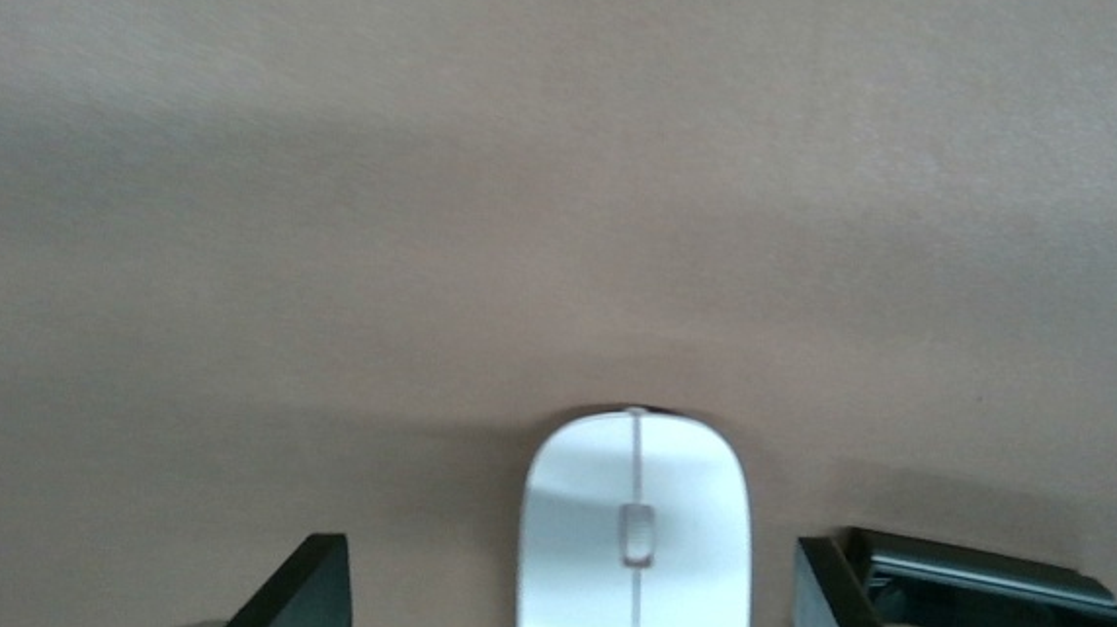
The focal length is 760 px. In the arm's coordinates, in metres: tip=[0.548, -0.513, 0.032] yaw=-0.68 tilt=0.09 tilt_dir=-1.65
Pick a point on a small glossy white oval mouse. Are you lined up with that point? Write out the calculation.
Small glossy white oval mouse: at (635, 585)
Going straight down, the gripper lands at: (572, 542)
Error right in the picture ≈ 0.015 m
Error up in the picture ≈ -0.010 m
Picture right, in the arm's axes = (cos(yaw), sin(yaw)) = (cos(-0.68), sin(-0.68)) = (0.778, -0.629)
Picture up, in the arm's axes = (-sin(yaw), cos(yaw)) = (0.629, 0.778)
Move = error right · picture right + error up · picture up = 0.015 · (0.778, -0.629) + (-0.010) · (0.629, 0.778) = (0.005, -0.017) m
Goal = tip + move = (0.548, -0.513) + (0.005, -0.017) = (0.553, -0.530) m
Distance to move = √(0.005² + (-0.017)²) = 0.018 m
Lined up (within 0.02 m)? 0.018 < 0.02, so yes
